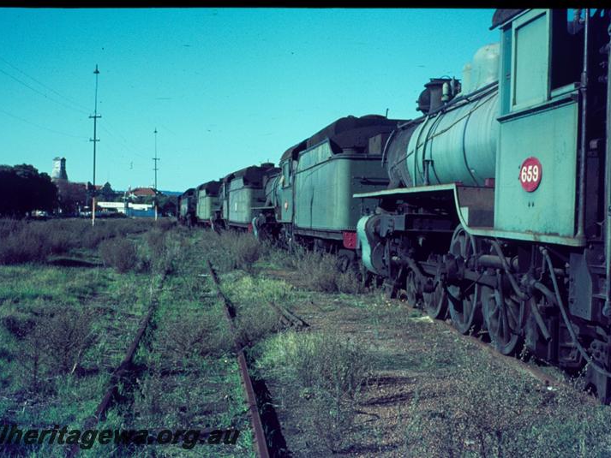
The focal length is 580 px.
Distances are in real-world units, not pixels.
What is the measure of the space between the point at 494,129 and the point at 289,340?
3377 millimetres

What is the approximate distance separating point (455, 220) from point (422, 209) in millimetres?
688

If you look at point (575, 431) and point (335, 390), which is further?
point (335, 390)

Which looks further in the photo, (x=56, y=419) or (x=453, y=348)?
(x=453, y=348)

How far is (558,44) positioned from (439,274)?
3.33m

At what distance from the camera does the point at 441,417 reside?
13.9 ft

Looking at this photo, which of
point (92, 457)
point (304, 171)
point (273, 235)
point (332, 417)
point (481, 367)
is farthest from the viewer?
point (273, 235)

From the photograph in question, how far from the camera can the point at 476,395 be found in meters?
4.04

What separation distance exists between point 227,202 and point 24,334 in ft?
88.7

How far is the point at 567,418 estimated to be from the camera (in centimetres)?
433

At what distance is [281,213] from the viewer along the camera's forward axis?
20.1 m

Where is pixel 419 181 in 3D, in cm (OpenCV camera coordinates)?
(181, -76, 922)

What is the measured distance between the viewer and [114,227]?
41.5 metres

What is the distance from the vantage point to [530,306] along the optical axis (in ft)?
17.5

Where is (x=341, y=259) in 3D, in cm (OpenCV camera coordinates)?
(85, 73, 1374)

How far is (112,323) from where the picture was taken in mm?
8819

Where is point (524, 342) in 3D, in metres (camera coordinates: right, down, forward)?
(2.18, 1.13, 5.80)

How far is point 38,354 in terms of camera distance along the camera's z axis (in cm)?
585

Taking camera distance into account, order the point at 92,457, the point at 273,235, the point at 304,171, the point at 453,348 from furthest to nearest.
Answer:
the point at 273,235, the point at 304,171, the point at 453,348, the point at 92,457

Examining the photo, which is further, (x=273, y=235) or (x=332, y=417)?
(x=273, y=235)

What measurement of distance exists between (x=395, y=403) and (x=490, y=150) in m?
3.04

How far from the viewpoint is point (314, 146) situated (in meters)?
14.8

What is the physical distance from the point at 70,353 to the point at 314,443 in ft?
10.5
